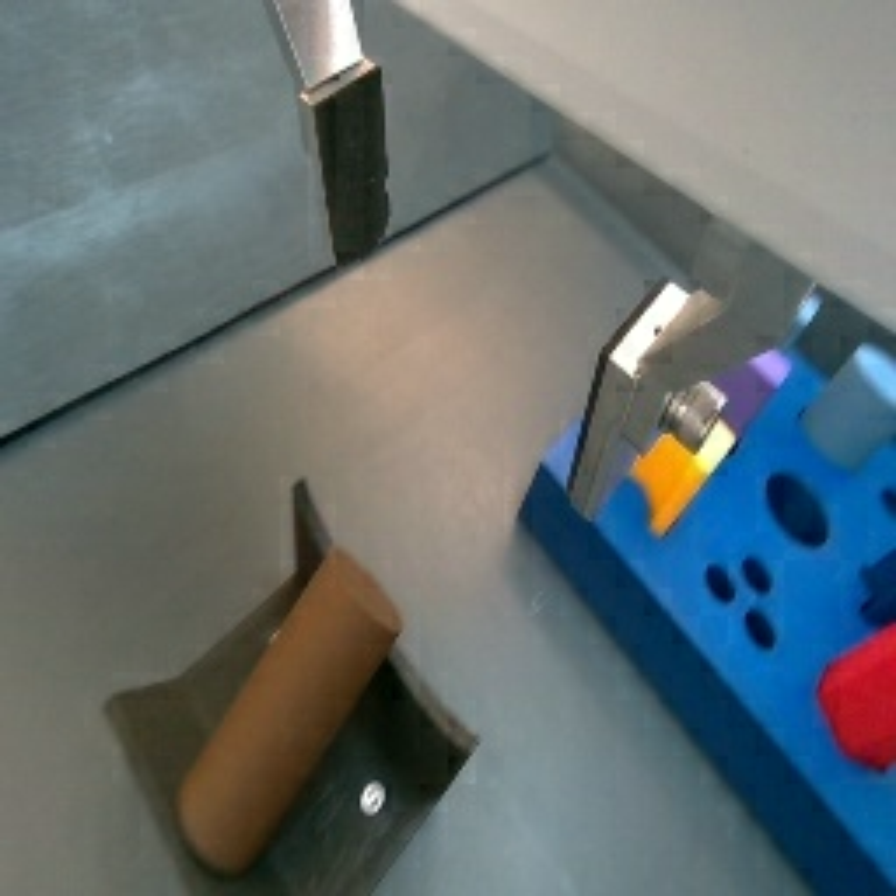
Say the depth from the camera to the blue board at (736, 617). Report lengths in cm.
29.9 cm.
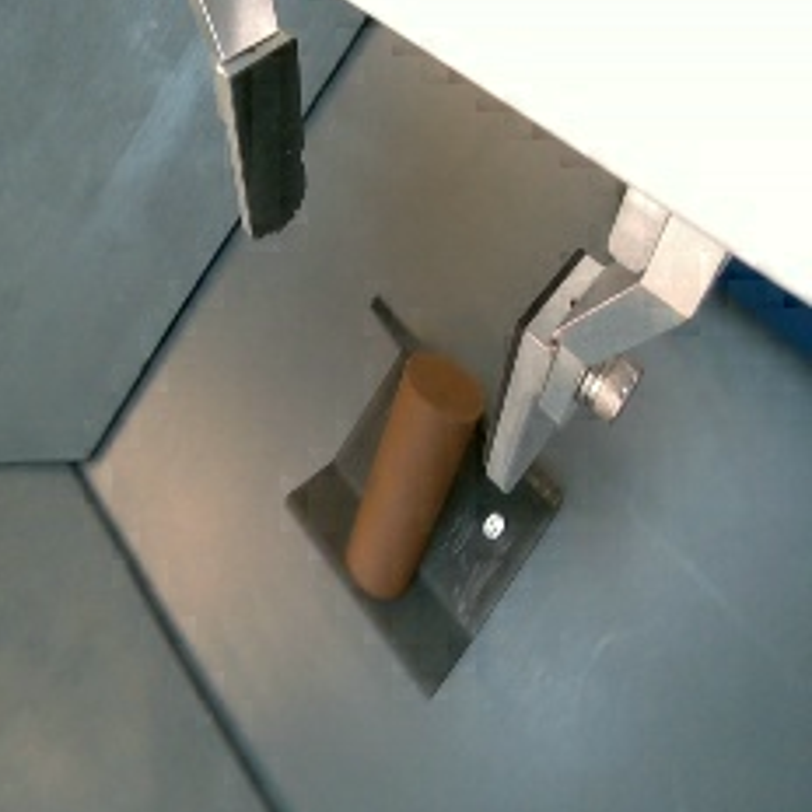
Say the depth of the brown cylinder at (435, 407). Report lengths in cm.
24.9 cm.
